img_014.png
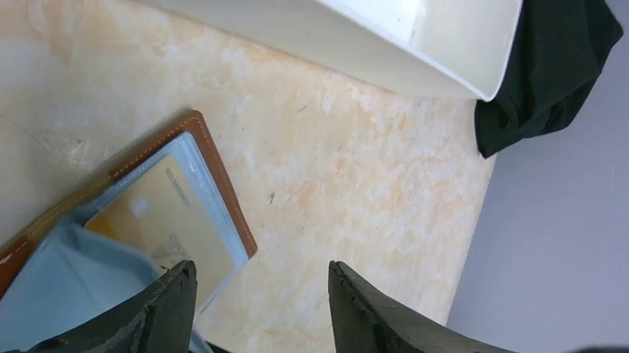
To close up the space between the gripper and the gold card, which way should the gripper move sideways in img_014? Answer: left
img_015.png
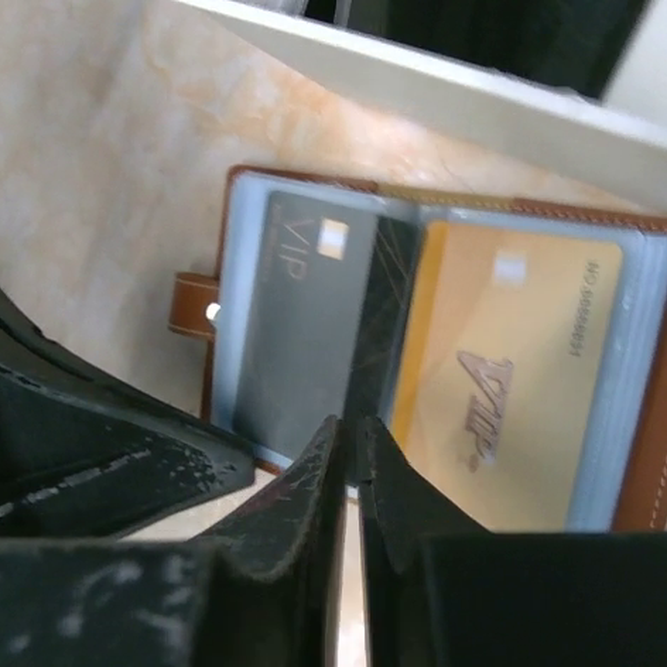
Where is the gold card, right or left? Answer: right
